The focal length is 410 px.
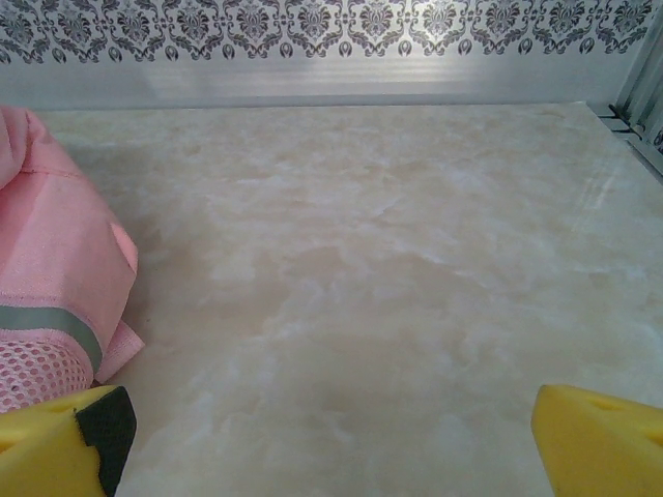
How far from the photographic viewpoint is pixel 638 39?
15.55 inches

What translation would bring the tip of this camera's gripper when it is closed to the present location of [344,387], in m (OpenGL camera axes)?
(0.005, -0.029, -0.101)

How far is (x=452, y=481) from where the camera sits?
0.163 m

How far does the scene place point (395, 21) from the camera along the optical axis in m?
0.390

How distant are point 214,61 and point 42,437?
425mm

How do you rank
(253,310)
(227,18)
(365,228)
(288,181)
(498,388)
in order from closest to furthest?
(498,388)
(253,310)
(365,228)
(288,181)
(227,18)

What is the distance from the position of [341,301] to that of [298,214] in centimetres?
8.3

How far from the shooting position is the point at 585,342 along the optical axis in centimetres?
20.8

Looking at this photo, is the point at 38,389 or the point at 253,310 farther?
the point at 253,310

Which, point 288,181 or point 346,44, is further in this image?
point 346,44

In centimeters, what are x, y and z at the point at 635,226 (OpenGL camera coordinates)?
(20.4, 1.8, -27.0)

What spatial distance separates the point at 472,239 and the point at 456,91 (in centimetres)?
23.7

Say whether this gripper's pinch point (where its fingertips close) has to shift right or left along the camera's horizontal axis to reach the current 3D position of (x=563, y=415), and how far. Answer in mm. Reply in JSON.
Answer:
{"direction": "right", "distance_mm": 47}

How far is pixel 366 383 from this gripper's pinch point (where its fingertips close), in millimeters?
107

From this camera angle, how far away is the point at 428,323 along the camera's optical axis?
0.719 ft

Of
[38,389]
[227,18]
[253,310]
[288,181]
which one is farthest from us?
[227,18]

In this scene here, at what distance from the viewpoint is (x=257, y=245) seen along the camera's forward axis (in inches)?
10.48

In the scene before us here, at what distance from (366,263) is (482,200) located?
10.7 cm

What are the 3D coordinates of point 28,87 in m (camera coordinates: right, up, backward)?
(-0.333, 0.182, -0.442)

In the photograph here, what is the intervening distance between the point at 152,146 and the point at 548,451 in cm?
37.1

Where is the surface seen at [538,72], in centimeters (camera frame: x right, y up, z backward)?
(21.4, 18.6, -41.8)

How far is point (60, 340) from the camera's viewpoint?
5.86 inches

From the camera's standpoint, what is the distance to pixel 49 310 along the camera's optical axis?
0.502ft

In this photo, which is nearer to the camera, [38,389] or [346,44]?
[38,389]

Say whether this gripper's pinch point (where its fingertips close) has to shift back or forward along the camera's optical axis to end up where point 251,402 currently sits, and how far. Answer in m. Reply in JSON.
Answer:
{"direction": "forward", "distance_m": 0.097}

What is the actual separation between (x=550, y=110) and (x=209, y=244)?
1.132 ft

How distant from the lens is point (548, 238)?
10.41 inches
